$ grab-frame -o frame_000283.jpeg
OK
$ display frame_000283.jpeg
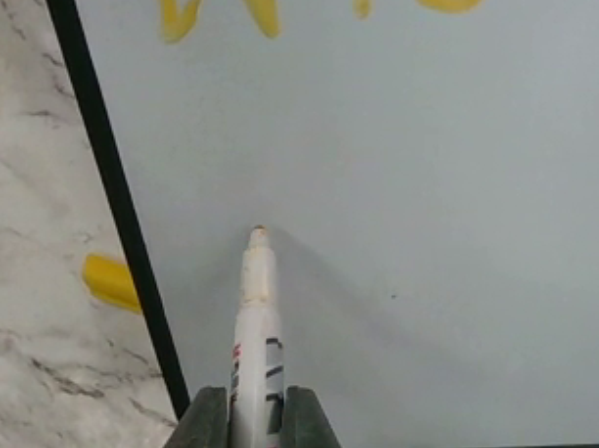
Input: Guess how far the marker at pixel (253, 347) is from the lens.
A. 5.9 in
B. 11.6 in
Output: A
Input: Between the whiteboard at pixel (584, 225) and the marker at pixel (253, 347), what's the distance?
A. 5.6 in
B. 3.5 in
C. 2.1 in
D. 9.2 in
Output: B
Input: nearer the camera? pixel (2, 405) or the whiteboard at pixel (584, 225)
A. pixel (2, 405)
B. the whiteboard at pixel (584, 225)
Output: B
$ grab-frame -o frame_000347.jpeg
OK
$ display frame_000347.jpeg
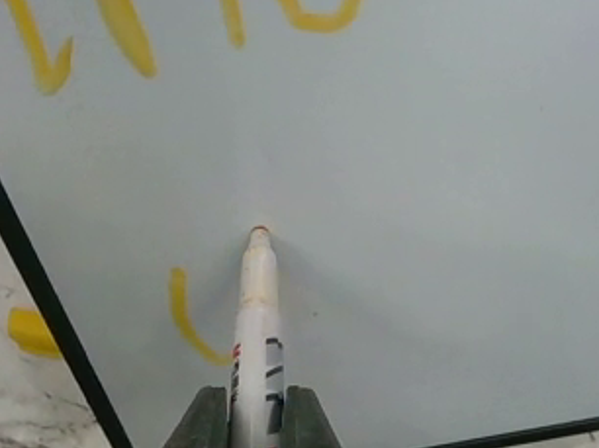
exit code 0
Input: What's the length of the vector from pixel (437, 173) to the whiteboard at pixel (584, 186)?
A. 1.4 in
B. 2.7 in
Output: A
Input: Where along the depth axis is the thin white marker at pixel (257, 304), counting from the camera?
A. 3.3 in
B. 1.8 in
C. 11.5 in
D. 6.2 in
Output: D
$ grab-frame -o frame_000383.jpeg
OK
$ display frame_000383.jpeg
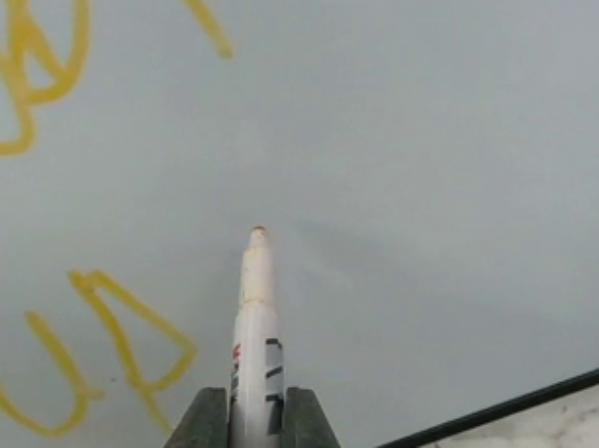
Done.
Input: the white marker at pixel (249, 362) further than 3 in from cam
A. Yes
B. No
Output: A
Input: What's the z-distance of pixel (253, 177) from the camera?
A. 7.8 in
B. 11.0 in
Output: A
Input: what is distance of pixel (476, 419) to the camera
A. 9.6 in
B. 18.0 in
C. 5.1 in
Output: A
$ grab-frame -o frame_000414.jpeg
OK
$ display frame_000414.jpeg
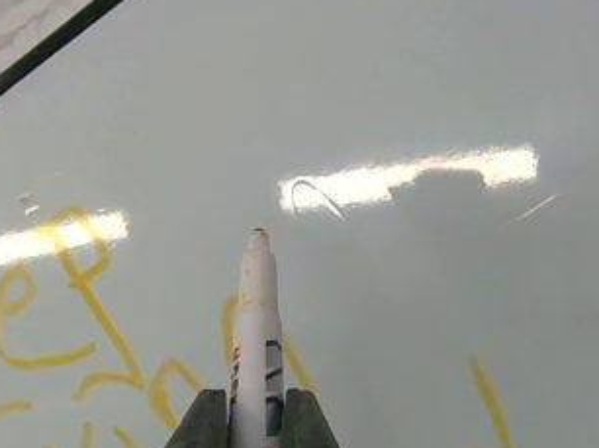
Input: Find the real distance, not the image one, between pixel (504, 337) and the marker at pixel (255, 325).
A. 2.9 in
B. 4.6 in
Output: B
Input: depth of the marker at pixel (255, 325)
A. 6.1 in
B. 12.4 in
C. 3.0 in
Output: A
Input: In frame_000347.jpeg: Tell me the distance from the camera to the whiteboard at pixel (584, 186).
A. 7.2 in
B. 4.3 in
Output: A
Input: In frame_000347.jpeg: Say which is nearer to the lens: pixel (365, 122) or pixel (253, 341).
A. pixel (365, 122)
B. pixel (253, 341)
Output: B
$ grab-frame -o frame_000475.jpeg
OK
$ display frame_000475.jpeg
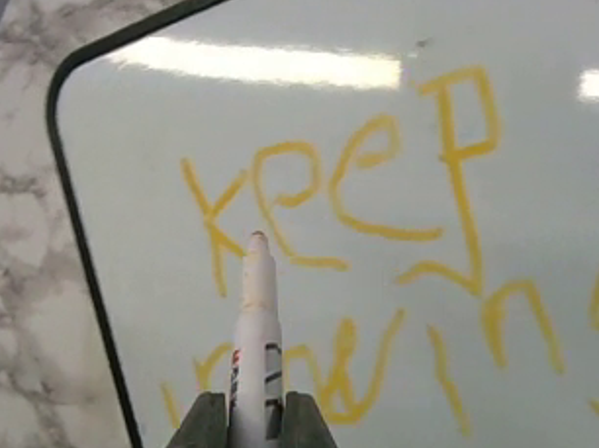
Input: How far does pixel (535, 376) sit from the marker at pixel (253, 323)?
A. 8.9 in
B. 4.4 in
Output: B
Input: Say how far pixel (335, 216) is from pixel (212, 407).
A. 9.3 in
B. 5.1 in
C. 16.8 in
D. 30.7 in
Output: B
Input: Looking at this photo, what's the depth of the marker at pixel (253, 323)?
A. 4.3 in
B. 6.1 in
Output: B
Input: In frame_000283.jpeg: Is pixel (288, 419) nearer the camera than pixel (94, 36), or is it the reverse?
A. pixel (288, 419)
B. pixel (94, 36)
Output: A
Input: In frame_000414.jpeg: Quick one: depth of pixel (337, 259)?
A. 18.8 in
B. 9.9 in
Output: B
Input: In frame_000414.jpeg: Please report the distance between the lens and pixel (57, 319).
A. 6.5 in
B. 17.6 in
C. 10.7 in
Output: C
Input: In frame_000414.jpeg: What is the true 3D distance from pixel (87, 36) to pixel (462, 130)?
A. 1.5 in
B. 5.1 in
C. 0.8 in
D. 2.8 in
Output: B
